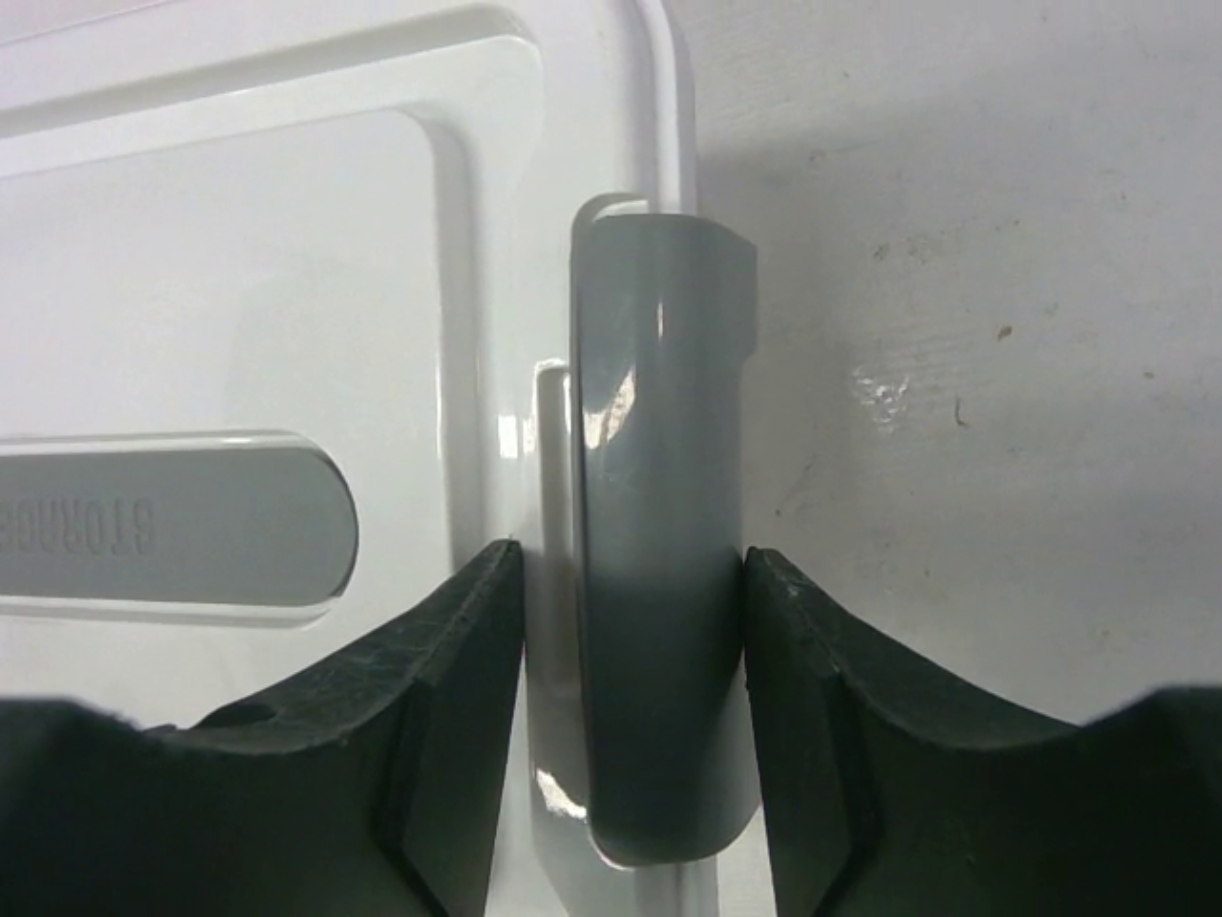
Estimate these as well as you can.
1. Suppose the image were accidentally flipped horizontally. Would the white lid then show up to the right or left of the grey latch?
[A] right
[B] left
A
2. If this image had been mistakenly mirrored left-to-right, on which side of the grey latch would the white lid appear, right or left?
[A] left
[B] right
B
